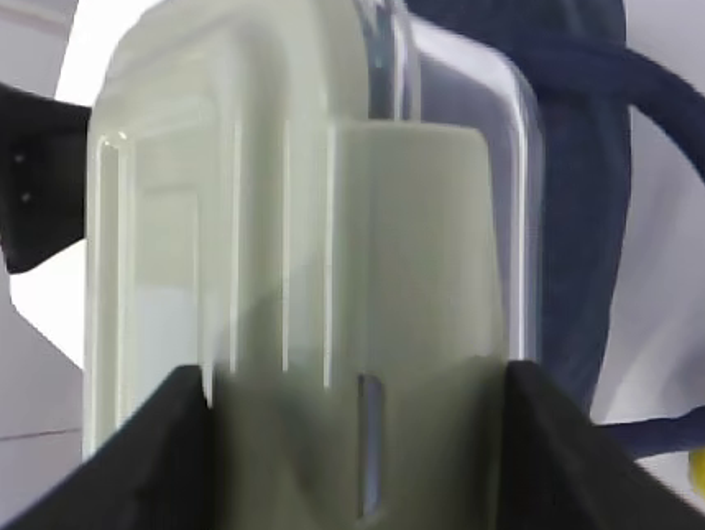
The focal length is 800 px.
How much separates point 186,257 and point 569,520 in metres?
0.066

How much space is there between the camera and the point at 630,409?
36.6 centimetres

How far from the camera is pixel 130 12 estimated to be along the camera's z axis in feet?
2.171

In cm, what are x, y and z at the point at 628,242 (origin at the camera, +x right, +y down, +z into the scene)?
(12.7, -1.0, 37.0)

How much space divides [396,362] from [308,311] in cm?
1.2

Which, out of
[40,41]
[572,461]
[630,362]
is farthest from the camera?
[40,41]

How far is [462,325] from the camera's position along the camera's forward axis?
0.101m

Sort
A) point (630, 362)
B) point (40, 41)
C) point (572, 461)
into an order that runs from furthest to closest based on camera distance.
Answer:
point (40, 41) → point (630, 362) → point (572, 461)

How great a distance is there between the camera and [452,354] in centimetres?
10.1

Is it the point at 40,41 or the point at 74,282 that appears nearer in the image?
the point at 74,282

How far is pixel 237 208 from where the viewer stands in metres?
0.103

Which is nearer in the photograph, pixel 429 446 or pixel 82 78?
pixel 429 446

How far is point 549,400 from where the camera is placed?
10.4 cm

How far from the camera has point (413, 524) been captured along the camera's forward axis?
0.101 metres

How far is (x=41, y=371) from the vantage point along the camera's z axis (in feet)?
4.127

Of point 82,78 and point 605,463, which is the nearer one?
point 605,463

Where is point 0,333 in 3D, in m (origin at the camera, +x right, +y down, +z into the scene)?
(-0.517, 0.100, 1.200)

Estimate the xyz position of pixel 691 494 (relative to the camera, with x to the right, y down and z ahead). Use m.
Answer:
(0.144, 0.097, 0.347)

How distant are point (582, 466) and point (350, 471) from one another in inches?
1.06

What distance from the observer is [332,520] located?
0.326 ft

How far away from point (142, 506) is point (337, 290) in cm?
3.2

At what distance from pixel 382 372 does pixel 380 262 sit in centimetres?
1.3
